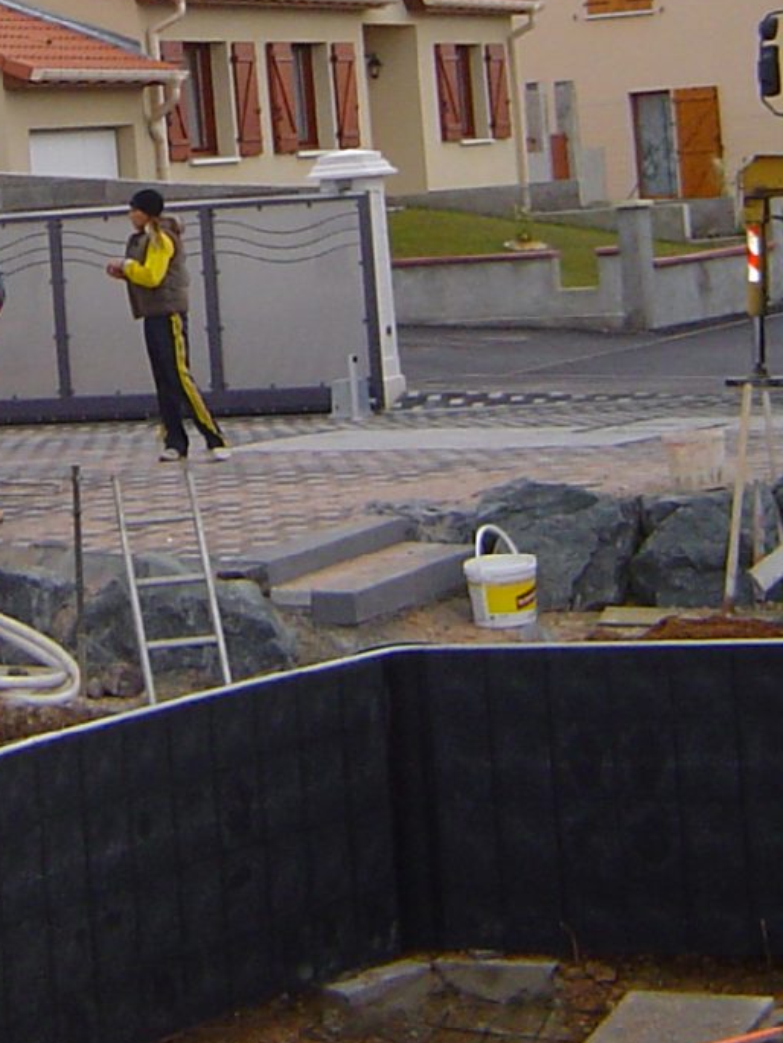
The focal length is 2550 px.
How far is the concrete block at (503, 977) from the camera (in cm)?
756.2
